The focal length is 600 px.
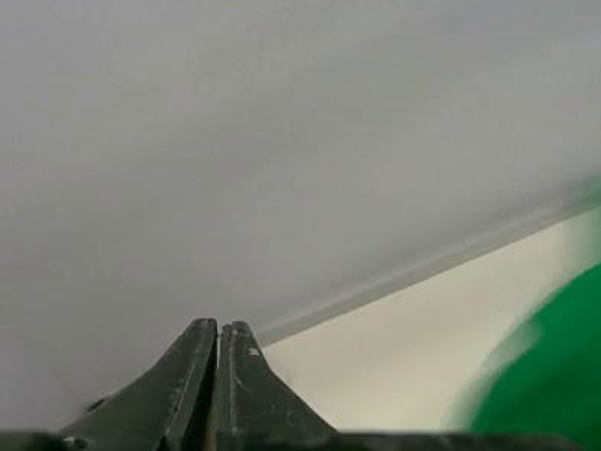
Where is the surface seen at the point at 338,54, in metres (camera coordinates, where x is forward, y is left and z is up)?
(0.583, -0.035, 0.161)

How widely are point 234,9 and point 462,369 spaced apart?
41.5 cm

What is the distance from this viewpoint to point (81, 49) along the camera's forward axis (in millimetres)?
510

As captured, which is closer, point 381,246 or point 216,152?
point 216,152

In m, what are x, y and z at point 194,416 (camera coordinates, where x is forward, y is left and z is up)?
(0.084, 0.015, -0.028)

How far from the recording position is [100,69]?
523 millimetres

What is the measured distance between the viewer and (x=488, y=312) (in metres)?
0.67

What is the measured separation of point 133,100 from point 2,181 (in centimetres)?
14.9

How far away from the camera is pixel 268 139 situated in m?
0.61

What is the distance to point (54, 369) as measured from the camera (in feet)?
2.23

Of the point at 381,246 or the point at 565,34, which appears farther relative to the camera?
the point at 381,246

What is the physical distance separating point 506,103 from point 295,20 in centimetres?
25.7

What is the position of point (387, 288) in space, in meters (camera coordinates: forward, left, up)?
(0.744, -0.105, -0.077)

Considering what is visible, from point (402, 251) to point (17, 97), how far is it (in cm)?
46.0

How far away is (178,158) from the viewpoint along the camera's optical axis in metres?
0.59

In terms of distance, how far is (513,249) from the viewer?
73.5 cm

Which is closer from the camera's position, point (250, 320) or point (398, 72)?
point (398, 72)

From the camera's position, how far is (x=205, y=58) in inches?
21.53

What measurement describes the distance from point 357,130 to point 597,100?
28.1cm

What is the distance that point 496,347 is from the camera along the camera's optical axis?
635mm

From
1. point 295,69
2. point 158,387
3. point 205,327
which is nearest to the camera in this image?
point 158,387

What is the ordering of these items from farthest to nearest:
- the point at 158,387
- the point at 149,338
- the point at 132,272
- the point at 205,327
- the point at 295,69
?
the point at 149,338, the point at 132,272, the point at 295,69, the point at 205,327, the point at 158,387

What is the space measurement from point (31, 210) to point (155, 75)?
0.601ft
